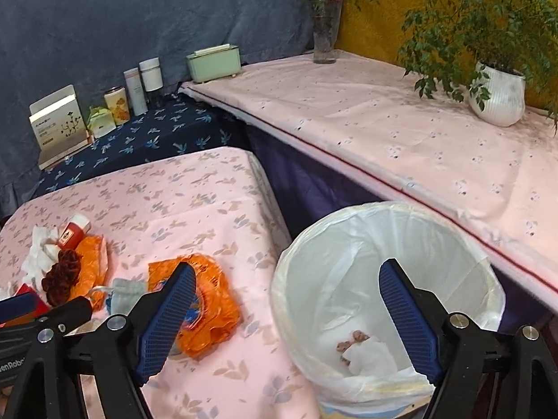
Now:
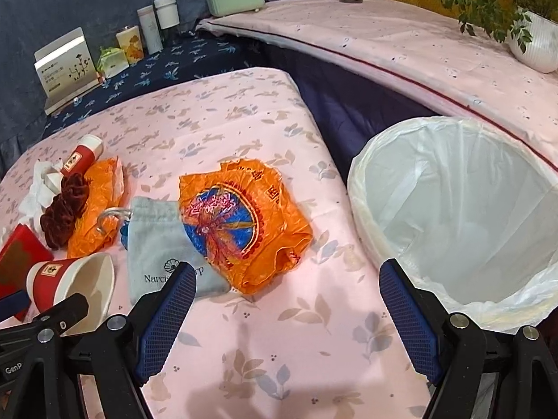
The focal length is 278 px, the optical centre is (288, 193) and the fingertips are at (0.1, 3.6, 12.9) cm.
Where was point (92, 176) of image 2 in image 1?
[83, 251]
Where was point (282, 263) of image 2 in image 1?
[218, 336]
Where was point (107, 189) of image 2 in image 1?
[95, 266]
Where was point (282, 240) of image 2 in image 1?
[217, 320]
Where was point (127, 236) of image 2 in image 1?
[110, 306]
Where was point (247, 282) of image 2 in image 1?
[190, 349]
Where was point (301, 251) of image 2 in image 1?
[231, 328]
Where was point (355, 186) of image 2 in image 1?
[276, 279]
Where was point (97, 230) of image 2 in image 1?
[88, 299]
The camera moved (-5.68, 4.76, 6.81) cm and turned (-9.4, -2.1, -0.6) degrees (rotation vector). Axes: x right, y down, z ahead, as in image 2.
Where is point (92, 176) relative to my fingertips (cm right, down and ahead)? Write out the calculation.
Same point in image 1: (83, 251)
Lens distortion: too large to triangulate
Depth ≈ 26.0 cm
Right of the camera ≈ -22.4 cm
Down from the camera ≈ -2.0 cm
From the fingertips = (right, down, depth) - fingertips = (-22.4, -2.0, 26.0) - (0.1, 3.6, 12.9) = (-22.5, -5.6, 13.1) cm
Would the fingertips close on that exact spot? no
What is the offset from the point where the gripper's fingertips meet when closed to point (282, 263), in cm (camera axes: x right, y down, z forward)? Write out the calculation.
Same point in image 1: (218, 336)
Lens distortion: too large to triangulate
Depth ≈ 18.8 cm
Right of the camera = (x - centre x) · depth / focal length = (282 - 288) · 18.8 / 278 = -0.4 cm
Down from the camera = (y - centre y) · depth / focal length = (263 - 193) · 18.8 / 278 = 4.7 cm
From the fingertips = (right, down, depth) - fingertips = (-0.4, 4.7, 18.8) - (0.1, 3.6, 12.9) = (-0.5, 1.1, 5.9) cm
Would the fingertips close on that exact spot? no
